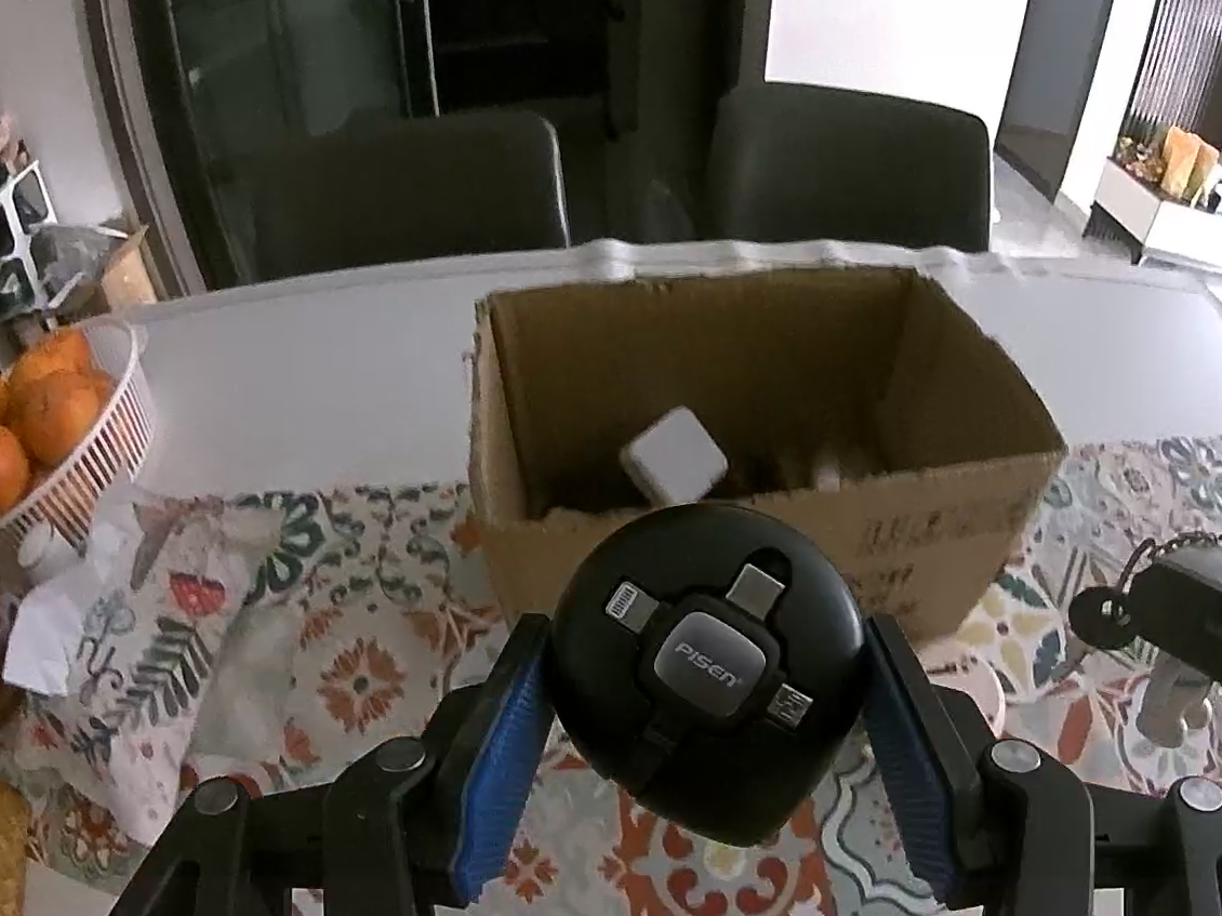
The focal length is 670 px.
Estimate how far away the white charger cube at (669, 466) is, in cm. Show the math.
Physical span ≈ 4.8 cm
Endpoints: (639, 490), (709, 435)
Span in pixels = √((709 − 639)² + (490 − 435)²) = 89 px
Depth = focal length × physical span / span in pixels = 670 × 4.8 / 89 = 36.1 cm
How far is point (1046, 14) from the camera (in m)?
2.669
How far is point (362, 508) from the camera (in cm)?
39.4
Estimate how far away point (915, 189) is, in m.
0.781
